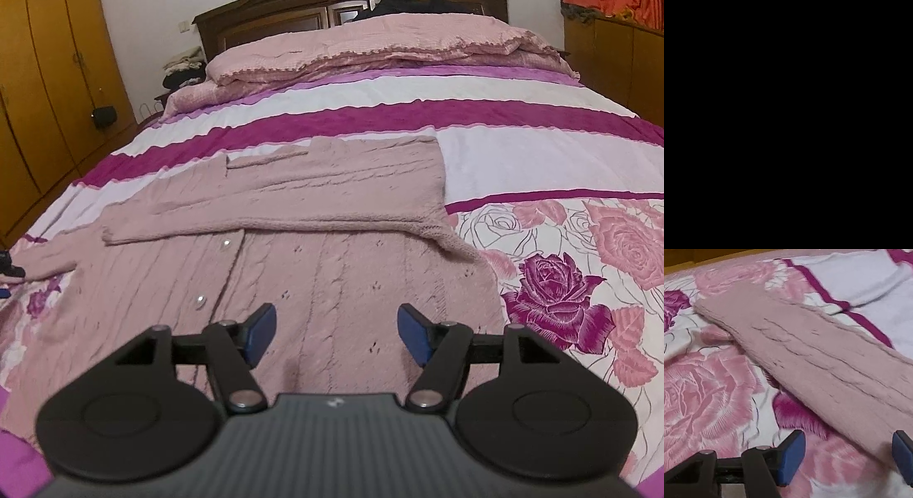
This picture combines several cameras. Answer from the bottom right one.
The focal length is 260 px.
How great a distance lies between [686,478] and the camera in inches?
3.39

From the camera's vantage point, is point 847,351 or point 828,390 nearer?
point 828,390

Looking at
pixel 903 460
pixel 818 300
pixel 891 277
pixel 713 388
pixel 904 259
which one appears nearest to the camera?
pixel 903 460

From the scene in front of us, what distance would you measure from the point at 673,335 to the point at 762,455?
0.176m

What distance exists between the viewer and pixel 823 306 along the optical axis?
11.64 inches

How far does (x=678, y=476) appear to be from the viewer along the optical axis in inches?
3.25

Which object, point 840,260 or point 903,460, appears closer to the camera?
point 903,460

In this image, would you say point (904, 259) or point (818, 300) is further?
point (904, 259)

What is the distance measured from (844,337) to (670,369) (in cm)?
17.1

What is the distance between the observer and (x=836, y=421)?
0.183 m

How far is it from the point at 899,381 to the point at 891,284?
0.685 feet

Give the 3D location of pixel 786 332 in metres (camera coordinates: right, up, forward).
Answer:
(-0.003, 0.040, 0.255)

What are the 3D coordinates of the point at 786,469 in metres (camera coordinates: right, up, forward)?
(-0.002, -0.040, 0.103)

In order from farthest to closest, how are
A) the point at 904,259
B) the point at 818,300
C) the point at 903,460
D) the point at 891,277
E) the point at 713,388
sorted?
the point at 904,259, the point at 891,277, the point at 818,300, the point at 713,388, the point at 903,460

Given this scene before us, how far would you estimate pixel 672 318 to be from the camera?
0.876 feet

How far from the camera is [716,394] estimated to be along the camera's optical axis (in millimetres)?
196

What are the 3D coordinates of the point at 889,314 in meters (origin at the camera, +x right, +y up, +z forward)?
(0.126, 0.076, 0.305)

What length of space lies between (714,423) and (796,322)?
0.461 feet

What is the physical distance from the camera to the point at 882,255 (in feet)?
1.407

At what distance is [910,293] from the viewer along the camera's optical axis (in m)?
0.357

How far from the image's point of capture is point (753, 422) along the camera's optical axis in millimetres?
182

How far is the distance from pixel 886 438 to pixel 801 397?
7.0cm

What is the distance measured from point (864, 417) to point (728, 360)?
0.123 meters
